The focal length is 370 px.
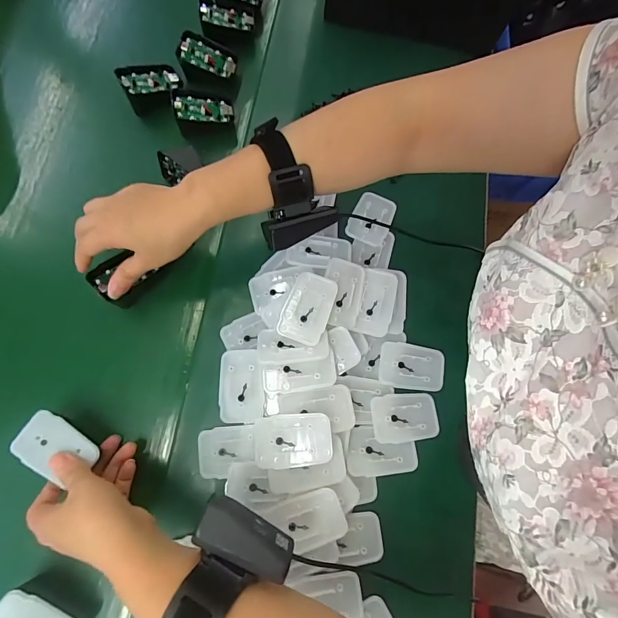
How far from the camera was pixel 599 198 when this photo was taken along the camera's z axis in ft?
0.668

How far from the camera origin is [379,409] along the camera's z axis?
14.26 inches

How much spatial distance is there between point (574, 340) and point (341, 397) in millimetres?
197

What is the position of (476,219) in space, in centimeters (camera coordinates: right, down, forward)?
(17.9, -9.6, 39.5)

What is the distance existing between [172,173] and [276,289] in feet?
0.605

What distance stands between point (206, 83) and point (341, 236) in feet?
0.859

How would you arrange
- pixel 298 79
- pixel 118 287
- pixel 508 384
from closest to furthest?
pixel 508 384 → pixel 118 287 → pixel 298 79

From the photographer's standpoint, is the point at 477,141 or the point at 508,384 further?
the point at 477,141

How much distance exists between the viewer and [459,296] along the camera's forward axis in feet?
1.359

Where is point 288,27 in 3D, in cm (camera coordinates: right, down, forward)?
(-2.7, -36.3, 47.6)

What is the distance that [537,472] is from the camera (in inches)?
8.40

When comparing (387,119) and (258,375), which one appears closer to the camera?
(387,119)

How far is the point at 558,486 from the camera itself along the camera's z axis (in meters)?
0.203

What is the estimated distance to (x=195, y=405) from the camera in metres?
0.376

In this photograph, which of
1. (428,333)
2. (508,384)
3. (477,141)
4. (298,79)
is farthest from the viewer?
(298,79)

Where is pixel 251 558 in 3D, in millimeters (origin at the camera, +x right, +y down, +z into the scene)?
(-39, 169, 249)

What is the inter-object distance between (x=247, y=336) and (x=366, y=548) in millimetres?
228

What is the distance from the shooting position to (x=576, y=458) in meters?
0.201

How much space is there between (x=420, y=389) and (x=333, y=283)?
139mm

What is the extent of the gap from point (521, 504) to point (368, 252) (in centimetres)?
27.1

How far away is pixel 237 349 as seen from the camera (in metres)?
0.371

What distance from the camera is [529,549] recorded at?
0.201m
